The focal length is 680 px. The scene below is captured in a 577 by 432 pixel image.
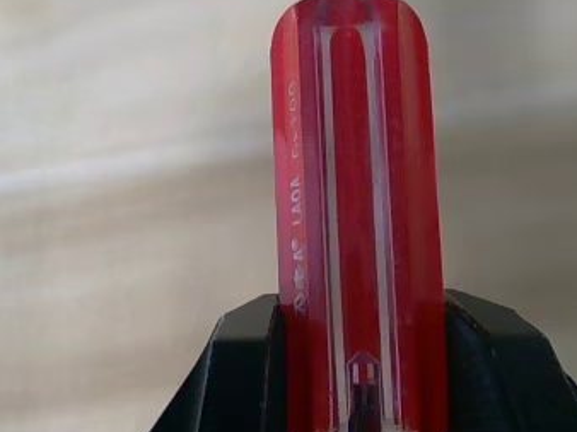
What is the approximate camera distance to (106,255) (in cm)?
16.4

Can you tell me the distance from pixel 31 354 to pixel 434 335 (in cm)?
11.1

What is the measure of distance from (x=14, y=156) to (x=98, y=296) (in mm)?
46

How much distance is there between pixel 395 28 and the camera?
0.09m

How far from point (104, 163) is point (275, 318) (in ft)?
0.32

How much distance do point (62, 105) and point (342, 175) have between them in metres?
0.11

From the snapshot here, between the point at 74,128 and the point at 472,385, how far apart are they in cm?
13.1

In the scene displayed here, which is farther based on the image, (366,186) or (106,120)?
(106,120)

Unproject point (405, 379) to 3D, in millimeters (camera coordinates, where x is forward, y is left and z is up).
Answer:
(87, -15, -22)

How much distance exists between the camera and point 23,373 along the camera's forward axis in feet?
0.53

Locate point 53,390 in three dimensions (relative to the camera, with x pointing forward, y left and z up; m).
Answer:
(0.158, 0.056, -0.042)

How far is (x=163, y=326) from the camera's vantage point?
15.7 cm

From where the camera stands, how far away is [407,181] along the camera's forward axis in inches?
3.57

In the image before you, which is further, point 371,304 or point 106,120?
point 106,120

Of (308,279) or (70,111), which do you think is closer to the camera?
(308,279)

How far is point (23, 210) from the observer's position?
0.17m

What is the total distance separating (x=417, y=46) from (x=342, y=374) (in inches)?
1.85

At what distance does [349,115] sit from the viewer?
9.1cm

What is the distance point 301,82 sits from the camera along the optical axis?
9.5 cm

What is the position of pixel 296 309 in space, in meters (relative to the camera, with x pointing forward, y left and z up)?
(0.092, -0.001, -0.013)

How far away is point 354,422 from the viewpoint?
87 millimetres
